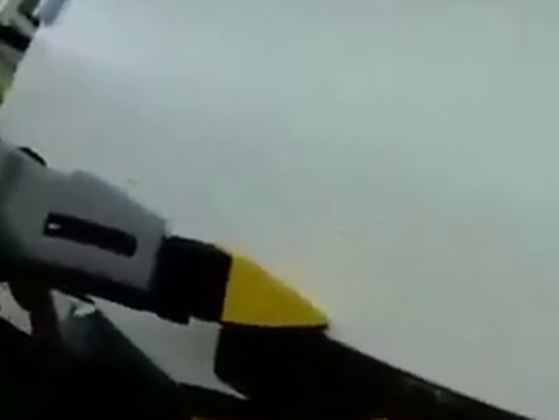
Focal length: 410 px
[INFO] depth to point (358, 233): 15.5cm
[INFO] point (501, 80)/point (180, 134) farther from lens: point (180, 134)
[INFO] Euclidean point (364, 169)–point (333, 297): 5.2cm
